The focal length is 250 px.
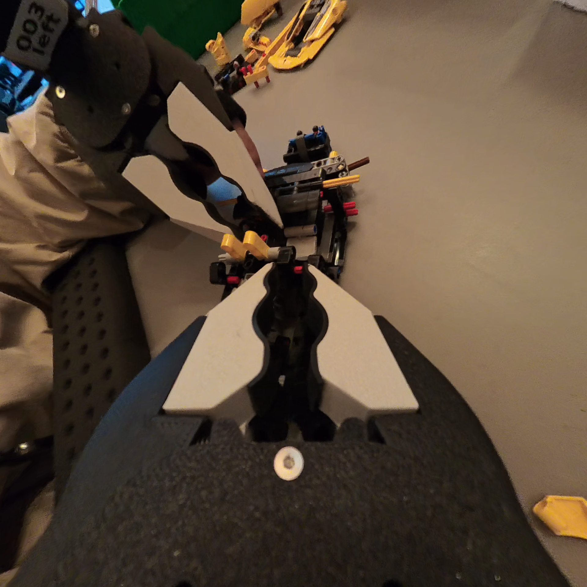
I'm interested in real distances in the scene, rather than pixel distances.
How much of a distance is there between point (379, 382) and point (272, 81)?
0.39 meters

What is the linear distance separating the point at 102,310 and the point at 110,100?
0.18 metres

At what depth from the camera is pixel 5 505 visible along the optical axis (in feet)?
0.66

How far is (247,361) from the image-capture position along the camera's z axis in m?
0.08

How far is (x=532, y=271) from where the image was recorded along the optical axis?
13.8 centimetres

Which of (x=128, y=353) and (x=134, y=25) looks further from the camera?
(x=134, y=25)

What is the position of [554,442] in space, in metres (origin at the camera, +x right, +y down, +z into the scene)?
(0.118, 0.067, 0.112)

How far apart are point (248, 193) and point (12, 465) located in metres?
0.30

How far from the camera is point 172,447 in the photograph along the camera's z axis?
0.183ft

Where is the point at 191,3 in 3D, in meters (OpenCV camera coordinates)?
(-0.156, -0.446, 0.379)

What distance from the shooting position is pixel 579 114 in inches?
6.22

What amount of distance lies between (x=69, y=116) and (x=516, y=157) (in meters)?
0.29

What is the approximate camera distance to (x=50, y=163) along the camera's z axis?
234 millimetres

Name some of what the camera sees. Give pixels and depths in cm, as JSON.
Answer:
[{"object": "green bin", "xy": [184, 22], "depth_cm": 39.0}, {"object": "chassis", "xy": [304, 190], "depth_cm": 17.0}, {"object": "yellow levers", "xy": [244, 245], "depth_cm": 13.6}]

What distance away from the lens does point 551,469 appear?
0.11m

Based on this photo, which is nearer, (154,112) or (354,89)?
(154,112)

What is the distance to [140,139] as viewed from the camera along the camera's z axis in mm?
165

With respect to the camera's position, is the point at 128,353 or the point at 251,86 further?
the point at 251,86
